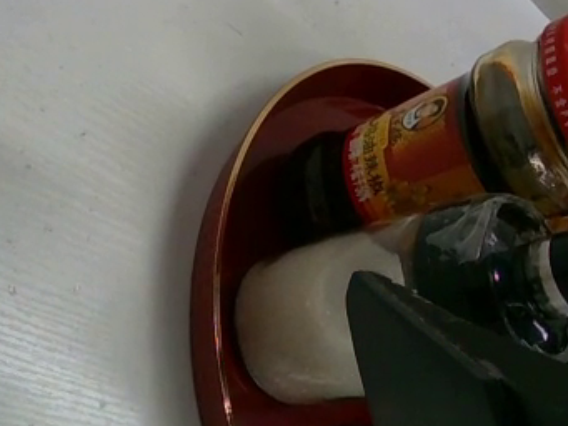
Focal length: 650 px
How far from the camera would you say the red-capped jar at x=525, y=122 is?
0.224m.
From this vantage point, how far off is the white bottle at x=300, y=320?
0.241m.
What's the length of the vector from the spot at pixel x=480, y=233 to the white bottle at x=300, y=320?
0.073m.
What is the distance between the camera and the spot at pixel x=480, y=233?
0.200m.
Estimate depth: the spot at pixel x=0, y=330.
0.199m.
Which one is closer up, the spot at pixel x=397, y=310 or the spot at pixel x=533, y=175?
The spot at pixel x=397, y=310.
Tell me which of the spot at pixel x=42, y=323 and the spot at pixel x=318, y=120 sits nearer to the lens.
The spot at pixel x=42, y=323.
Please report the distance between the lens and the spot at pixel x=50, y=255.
0.219m.
